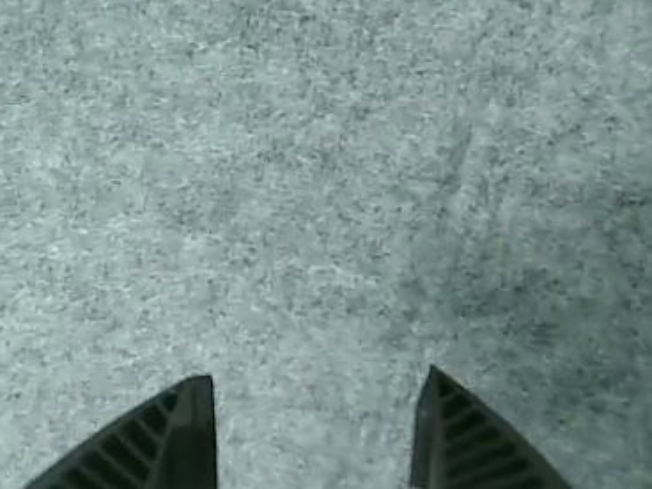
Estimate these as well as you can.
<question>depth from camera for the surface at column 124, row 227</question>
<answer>around 211 mm</answer>
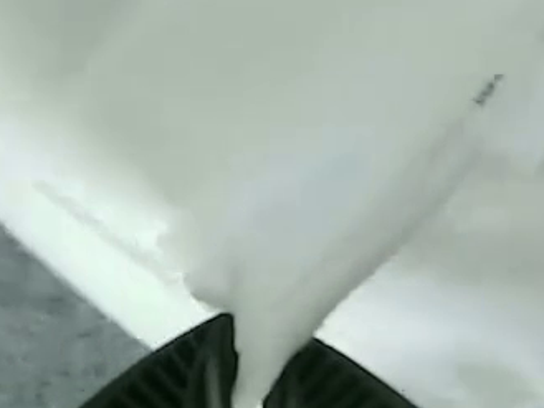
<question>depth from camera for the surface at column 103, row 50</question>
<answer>around 155 mm</answer>
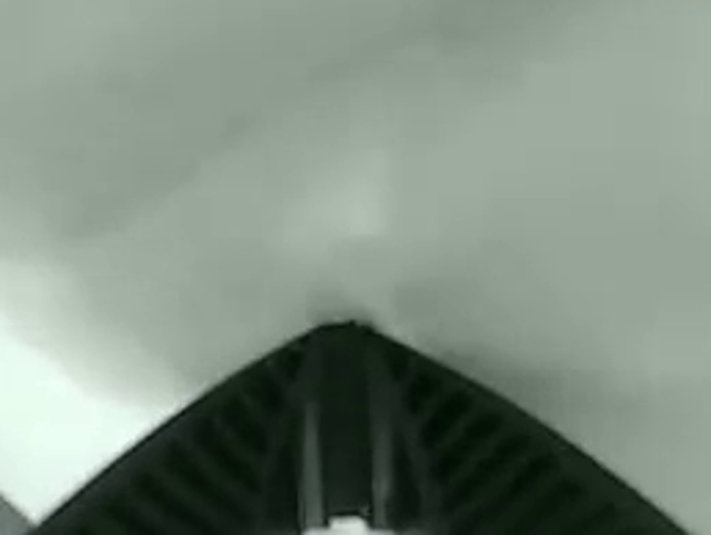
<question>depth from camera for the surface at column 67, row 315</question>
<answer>around 135 mm</answer>
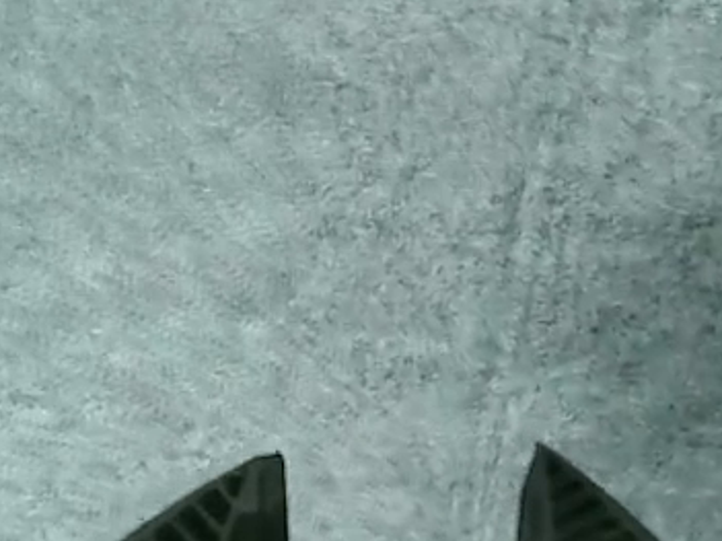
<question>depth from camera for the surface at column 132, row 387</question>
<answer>around 239 mm</answer>
